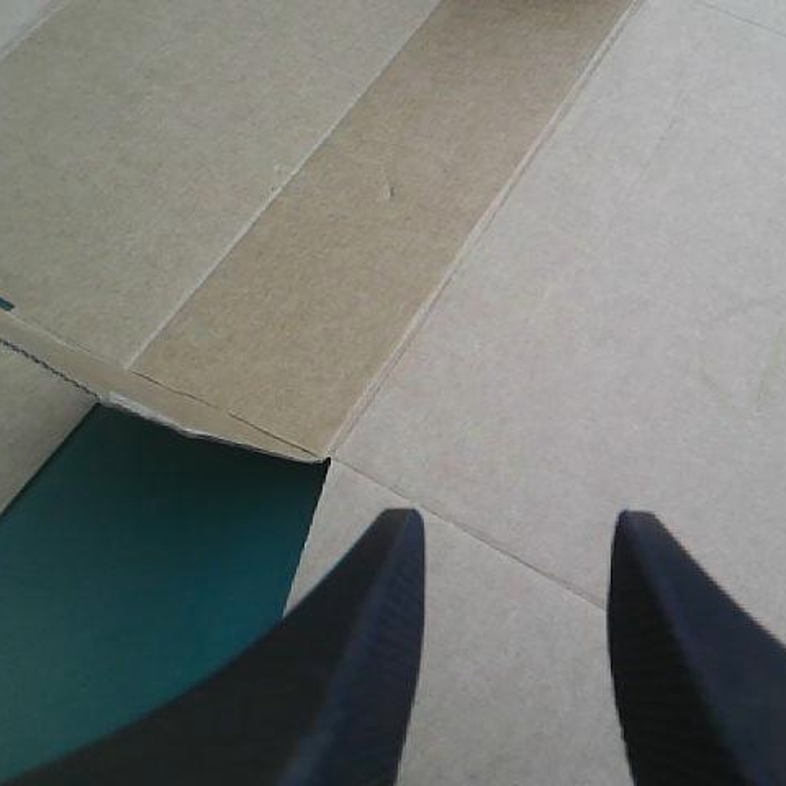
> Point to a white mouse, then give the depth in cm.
No white mouse visible
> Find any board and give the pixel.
(641,246)
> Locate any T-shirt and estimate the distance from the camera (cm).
Not visible
